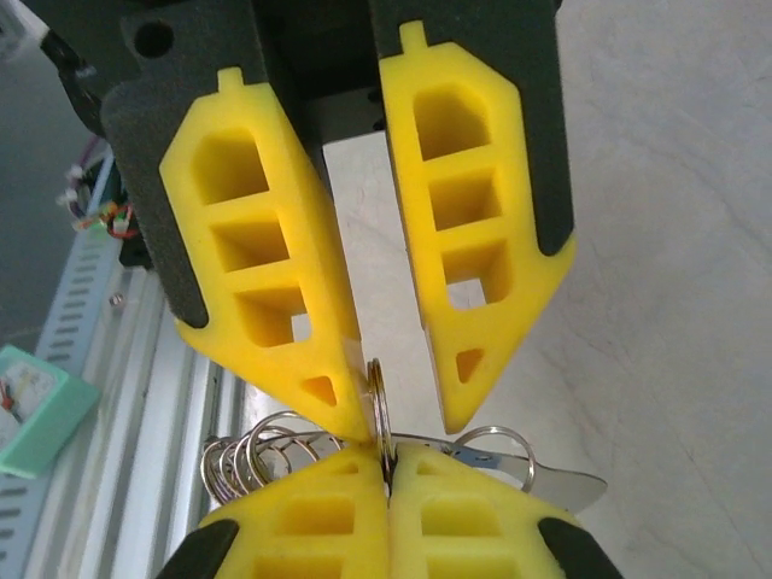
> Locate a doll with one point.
Not in this picture.
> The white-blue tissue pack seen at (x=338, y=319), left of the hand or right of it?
No white-blue tissue pack in this image.
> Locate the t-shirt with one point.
Not found.
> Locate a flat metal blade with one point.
(x=572, y=483)
